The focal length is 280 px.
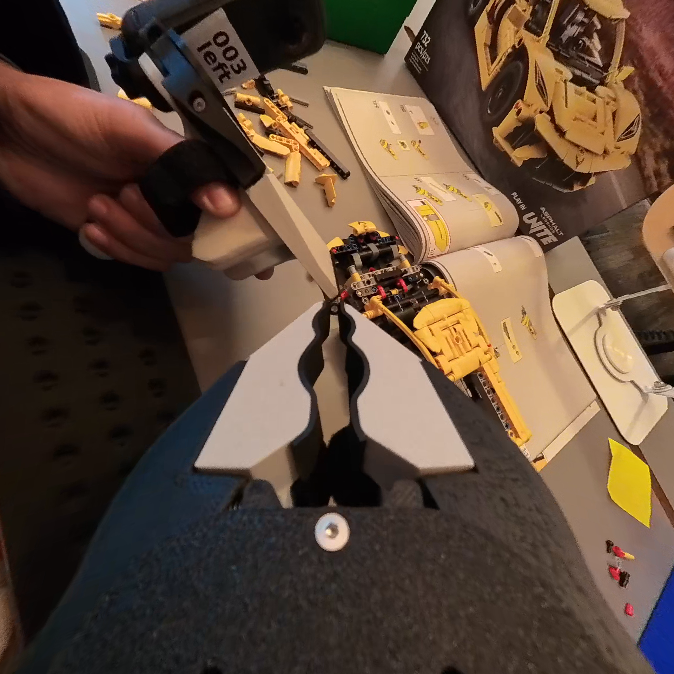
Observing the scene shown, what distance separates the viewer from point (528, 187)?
403 mm

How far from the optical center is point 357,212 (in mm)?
323

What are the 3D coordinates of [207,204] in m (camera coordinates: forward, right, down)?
(0.134, -0.061, -0.063)

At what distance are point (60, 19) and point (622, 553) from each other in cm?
62.7

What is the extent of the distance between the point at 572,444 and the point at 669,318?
109.80 inches

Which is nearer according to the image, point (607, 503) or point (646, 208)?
point (607, 503)

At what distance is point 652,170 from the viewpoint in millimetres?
314

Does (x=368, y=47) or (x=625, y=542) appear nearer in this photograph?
(x=625, y=542)

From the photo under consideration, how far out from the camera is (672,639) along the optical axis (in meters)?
0.274

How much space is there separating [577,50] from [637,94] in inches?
3.24

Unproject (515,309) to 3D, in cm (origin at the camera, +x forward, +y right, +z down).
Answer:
(35.2, 22.3, -3.4)

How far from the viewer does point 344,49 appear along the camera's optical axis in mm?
409

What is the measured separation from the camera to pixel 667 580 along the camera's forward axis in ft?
1.079

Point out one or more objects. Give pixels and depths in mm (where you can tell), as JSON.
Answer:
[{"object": "manual", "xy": [474, 218], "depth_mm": 350}, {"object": "dark patterned carpet", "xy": [91, 364], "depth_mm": 168}, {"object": "small dark pin", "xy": [335, 308]}]

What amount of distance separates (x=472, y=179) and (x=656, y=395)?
1.425 feet

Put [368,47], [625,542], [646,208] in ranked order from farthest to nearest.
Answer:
[646,208]
[368,47]
[625,542]

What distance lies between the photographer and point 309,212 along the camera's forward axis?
11.68 inches

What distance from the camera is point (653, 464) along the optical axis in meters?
0.384
